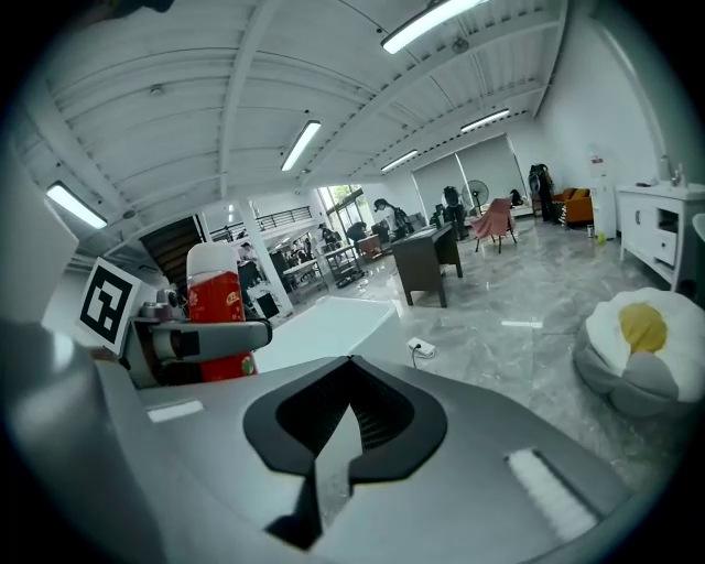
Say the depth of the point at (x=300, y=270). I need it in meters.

~3.523 meters.

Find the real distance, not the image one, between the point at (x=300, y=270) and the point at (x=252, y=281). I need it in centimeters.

~100.7 centimeters.

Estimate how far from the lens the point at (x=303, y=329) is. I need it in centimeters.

~111.7 centimeters.

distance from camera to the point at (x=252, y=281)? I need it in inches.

~118.8 inches.

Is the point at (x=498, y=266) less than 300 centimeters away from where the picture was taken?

Yes.

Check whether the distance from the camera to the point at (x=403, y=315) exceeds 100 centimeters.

Yes.

